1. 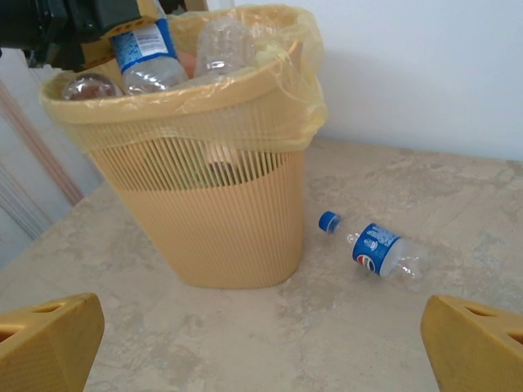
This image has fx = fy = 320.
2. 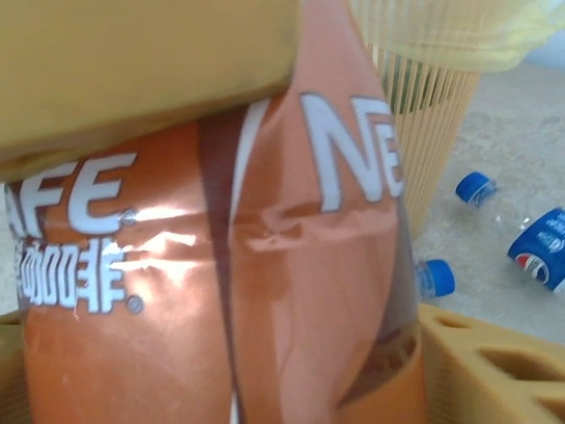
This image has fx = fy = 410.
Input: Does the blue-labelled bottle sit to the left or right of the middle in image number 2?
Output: right
